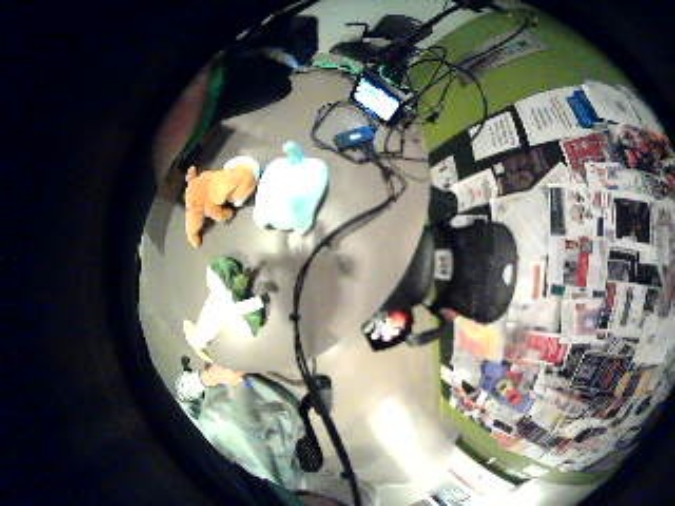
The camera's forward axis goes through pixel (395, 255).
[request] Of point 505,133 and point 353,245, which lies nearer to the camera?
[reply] point 353,245
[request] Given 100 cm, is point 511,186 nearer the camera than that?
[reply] yep
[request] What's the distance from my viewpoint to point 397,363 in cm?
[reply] 130.0 cm
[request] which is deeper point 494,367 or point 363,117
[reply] point 494,367
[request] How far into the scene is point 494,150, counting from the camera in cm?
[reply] 73.6 cm
